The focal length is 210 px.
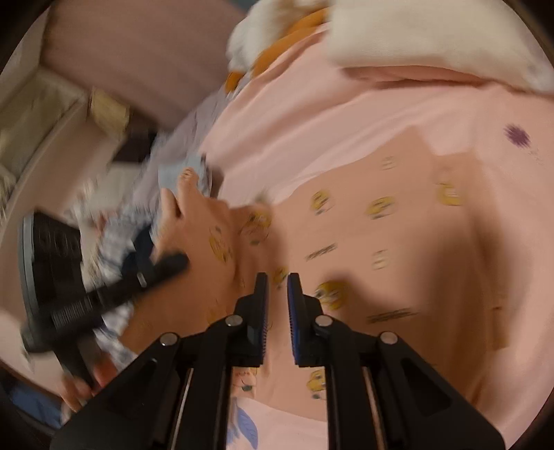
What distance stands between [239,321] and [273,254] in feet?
0.504

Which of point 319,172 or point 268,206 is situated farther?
point 268,206

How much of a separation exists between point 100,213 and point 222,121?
3.221 feet

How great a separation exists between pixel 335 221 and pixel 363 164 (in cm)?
6.6

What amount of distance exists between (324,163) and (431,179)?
0.454ft

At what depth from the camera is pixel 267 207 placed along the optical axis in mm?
284

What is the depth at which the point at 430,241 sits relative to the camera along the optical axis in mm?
114

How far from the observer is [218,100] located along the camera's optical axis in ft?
2.961

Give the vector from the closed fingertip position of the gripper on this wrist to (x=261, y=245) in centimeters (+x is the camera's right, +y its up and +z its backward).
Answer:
(-2.1, 1.3, -11.7)

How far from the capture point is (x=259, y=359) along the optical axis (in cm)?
6.6

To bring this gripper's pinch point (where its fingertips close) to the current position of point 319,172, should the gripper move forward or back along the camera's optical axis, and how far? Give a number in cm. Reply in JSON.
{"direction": "forward", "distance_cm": 11.5}

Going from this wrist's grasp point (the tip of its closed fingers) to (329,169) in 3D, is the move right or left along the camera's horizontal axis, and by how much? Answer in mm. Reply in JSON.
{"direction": "right", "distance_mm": 58}

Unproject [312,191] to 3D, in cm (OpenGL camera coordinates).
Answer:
(3.9, 3.9, -23.2)

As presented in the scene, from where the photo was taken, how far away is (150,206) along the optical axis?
75.1 cm

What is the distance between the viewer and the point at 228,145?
43.1 centimetres

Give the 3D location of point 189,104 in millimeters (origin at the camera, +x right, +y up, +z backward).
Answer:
(-585, 800, -1144)

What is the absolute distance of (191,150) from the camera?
0.836 meters

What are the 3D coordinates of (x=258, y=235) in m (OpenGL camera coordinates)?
(-0.025, -0.012, -0.258)

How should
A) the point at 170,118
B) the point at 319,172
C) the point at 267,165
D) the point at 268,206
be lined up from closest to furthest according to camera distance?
the point at 319,172
the point at 268,206
the point at 267,165
the point at 170,118

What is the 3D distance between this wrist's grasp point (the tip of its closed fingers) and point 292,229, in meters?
0.106

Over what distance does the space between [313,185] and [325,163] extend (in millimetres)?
35

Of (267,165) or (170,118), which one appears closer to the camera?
(267,165)

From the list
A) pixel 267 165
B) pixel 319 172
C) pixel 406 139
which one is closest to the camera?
pixel 406 139

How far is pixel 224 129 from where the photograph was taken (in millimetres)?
429

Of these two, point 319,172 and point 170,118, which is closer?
point 319,172

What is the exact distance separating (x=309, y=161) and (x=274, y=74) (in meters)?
0.211

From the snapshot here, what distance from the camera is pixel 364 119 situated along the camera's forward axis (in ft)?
0.732
